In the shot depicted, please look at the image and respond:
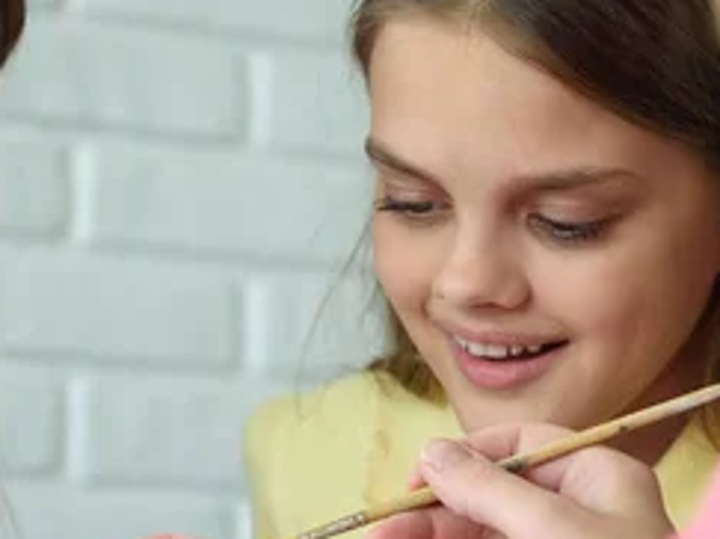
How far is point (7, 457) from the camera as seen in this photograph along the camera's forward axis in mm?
2204

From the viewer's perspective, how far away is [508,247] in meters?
1.47

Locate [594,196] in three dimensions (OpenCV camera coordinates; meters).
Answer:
(0.15, -0.05, 1.45)

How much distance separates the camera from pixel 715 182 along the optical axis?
1.51 m

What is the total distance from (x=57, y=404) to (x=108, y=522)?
13 centimetres

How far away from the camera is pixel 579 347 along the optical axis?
150cm

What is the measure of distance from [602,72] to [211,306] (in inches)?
37.4

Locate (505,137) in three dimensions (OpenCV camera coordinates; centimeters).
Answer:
(9, -8, 145)

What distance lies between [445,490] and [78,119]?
4.06 ft

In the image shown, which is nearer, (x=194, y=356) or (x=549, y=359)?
(x=549, y=359)

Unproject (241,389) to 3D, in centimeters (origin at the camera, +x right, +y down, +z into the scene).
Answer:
(-12, 12, 236)

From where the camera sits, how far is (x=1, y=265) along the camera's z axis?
2.21m

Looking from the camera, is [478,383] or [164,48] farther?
[164,48]

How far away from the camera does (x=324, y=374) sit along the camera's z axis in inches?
89.3

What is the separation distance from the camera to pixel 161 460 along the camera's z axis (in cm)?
228

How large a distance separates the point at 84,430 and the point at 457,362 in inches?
31.0

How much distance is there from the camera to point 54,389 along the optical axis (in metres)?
2.24

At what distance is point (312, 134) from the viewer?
7.93 ft

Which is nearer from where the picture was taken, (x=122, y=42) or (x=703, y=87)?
(x=703, y=87)

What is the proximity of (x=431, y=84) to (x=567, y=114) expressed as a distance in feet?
0.31

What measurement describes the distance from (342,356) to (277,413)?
0.39 metres
